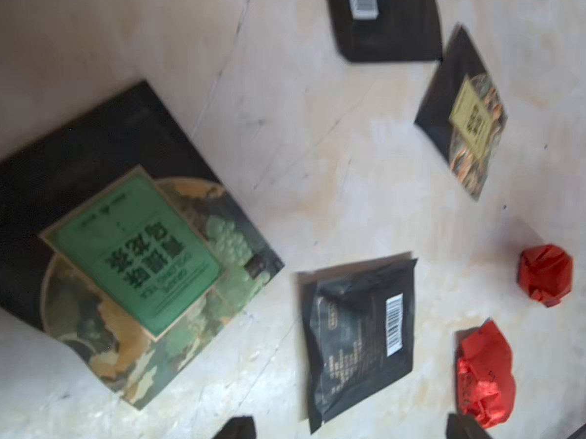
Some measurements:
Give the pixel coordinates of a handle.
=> Handle not visible.
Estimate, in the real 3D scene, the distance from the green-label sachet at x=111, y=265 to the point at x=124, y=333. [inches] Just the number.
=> 1.0
